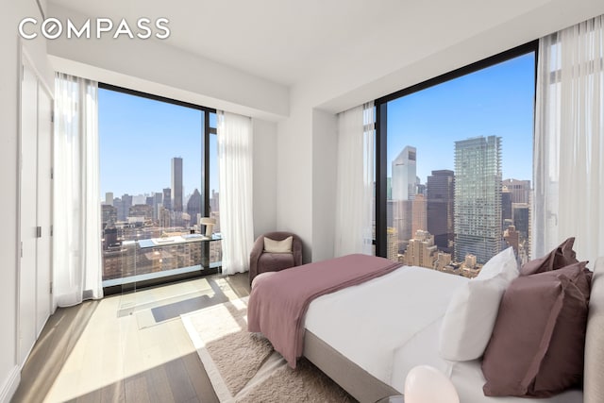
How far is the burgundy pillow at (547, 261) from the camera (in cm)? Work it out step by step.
Edge pixels: (519, 271), (575, 251)
Real span ≈ 33.6 cm
Apparent span = √((575 − 519)² + (271 − 251)²) = 59 px
Focal length ≈ 250 px
Depth = focal length × real span ÷ apparent span = 250 × 33.6 ÷ 59 = 142.4 cm
